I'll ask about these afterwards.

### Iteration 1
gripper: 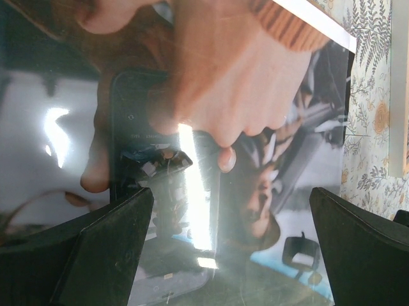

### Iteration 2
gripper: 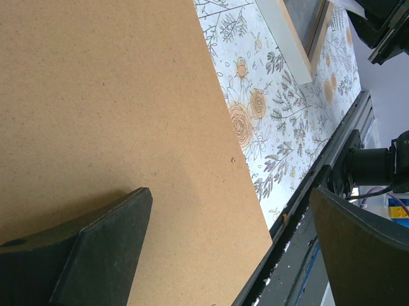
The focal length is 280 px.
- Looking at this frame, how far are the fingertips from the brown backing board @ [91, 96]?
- 8.8 cm
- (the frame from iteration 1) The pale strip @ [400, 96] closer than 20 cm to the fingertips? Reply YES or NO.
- NO
